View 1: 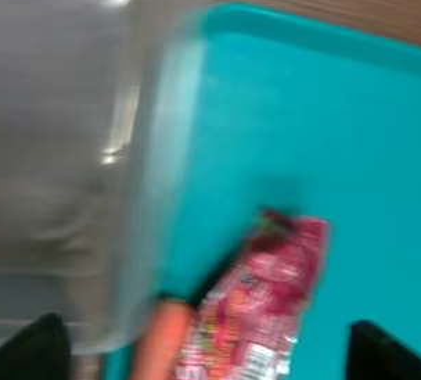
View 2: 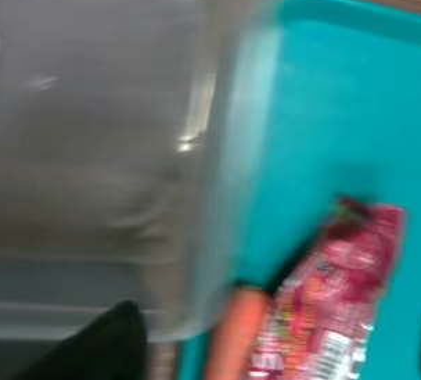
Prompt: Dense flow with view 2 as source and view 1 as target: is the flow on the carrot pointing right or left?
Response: left

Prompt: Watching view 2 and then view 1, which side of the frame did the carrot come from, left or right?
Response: right

